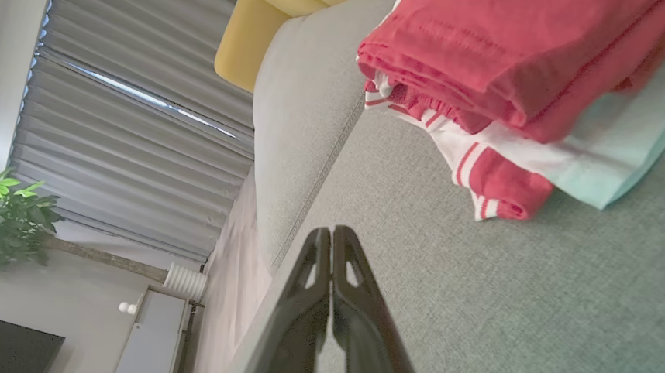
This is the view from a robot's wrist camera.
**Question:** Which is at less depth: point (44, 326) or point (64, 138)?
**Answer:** Point (44, 326).

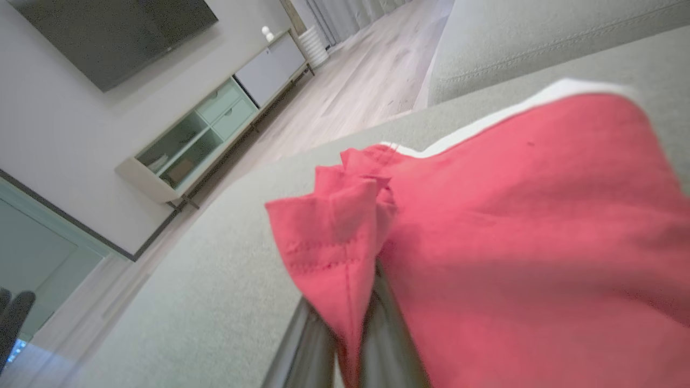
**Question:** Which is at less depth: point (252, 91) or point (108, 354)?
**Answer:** Point (108, 354).

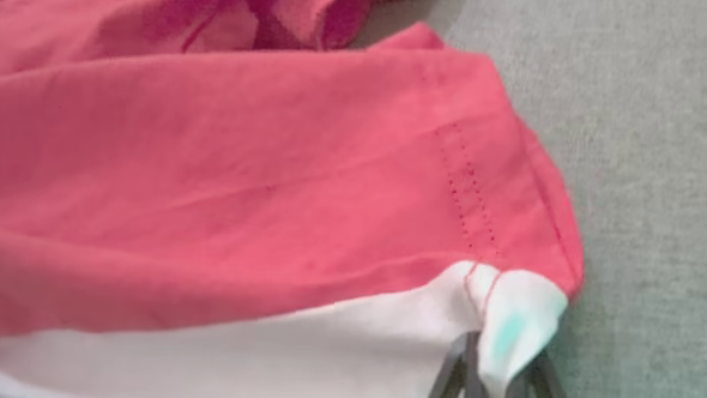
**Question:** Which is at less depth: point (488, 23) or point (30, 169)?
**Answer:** Point (30, 169).

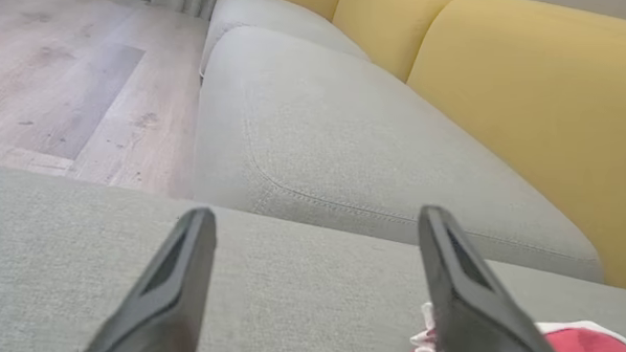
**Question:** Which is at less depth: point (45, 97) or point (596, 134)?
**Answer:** Point (596, 134).

